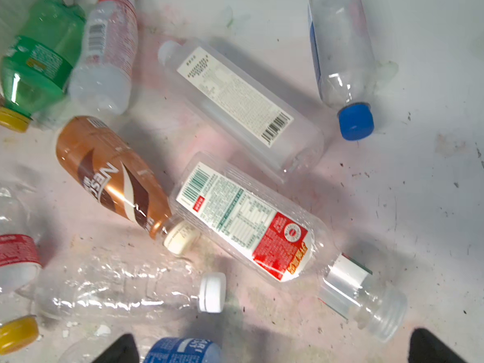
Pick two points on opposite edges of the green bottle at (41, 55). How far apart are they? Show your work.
Physical span ≈ 16.1 cm
Opposite edges: (13, 129), (62, 0)
Span in pixels = sqrt((62 - 13)^2 + (129 - 0)^2) = 138 px
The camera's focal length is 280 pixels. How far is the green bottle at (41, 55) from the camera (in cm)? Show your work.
Distance from the camera = focal length * physical span / span in pixels = 280 * 16.1 / 138 = 32.7 cm
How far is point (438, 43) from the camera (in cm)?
30.7
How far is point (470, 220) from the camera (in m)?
0.26
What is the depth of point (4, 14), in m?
0.32
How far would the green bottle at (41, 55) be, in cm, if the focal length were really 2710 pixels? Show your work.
Distance from the camera = focal length * physical span / span in pixels = 2710 * 16.1 / 138 = 316.2 cm
